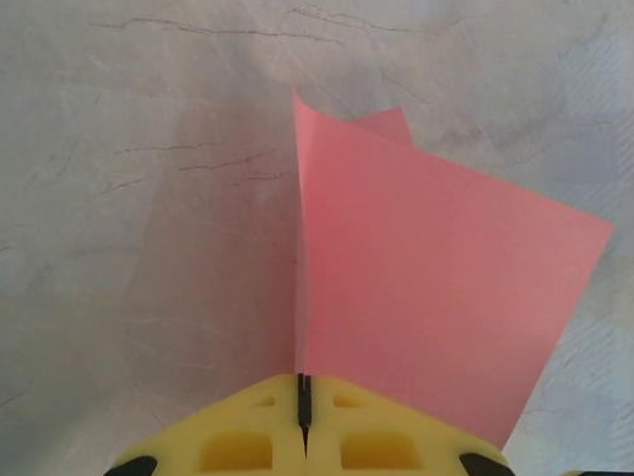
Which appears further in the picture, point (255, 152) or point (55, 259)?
point (255, 152)

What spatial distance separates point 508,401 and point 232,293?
0.236 feet

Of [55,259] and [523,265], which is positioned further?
[523,265]

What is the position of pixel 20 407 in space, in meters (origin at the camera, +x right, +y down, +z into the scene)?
(-0.055, 0.031, 0.087)

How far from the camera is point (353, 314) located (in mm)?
120

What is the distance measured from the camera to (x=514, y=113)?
0.222 m

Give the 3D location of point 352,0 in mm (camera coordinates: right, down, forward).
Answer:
(11, -72, 143)

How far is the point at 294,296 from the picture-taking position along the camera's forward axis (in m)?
0.133

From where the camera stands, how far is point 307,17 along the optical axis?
13.1 cm

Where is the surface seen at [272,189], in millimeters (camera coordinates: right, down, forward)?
(-12, -13, 125)

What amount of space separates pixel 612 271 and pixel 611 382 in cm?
7.8

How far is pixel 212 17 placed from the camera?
0.110m

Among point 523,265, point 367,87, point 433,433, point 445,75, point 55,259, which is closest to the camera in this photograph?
point 433,433

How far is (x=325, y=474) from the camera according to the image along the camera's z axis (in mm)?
59

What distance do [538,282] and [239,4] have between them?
0.099 m

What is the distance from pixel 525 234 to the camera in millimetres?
115

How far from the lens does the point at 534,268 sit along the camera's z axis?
11.5 centimetres

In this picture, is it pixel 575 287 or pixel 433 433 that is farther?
pixel 575 287

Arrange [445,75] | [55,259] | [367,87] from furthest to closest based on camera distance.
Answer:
[445,75], [367,87], [55,259]

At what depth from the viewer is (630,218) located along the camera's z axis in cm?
36.7

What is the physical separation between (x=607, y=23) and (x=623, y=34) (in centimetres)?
3.6

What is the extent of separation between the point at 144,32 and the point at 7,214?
1.81 inches

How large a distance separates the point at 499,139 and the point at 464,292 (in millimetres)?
121
